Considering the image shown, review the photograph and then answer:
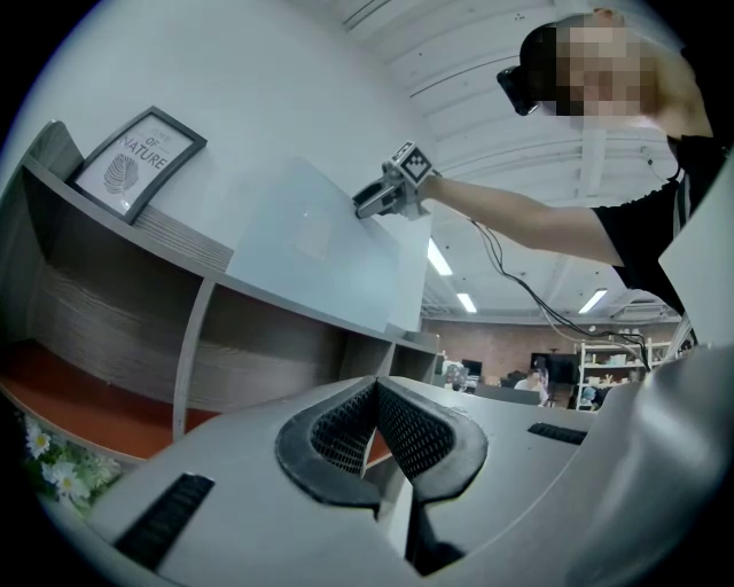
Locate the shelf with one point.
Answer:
[173, 240]

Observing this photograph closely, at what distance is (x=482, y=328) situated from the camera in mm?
4616

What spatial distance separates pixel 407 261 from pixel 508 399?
2.35 metres

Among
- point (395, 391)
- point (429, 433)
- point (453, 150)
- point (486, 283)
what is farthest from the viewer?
point (486, 283)

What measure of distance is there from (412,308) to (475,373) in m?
4.80

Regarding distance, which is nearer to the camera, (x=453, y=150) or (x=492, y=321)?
(x=453, y=150)

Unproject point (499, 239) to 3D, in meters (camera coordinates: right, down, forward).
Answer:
(1.829, -0.751, 2.069)

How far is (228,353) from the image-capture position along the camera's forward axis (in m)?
0.23

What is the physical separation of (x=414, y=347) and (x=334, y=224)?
13.39 inches

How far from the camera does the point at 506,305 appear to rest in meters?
3.94

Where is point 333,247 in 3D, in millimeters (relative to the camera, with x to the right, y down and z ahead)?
(-67, -81, 302)

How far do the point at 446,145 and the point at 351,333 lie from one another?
1739 millimetres

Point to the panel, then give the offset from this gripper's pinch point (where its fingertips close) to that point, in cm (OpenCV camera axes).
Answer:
[311, 248], offset (-10.5, -12.5, 16.2)

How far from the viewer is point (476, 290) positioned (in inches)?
143.77

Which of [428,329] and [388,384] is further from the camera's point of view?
[428,329]

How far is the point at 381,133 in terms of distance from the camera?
1.855 ft

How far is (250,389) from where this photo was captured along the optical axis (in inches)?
9.95

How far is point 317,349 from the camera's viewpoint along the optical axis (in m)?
0.36

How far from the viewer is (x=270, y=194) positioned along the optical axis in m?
0.22
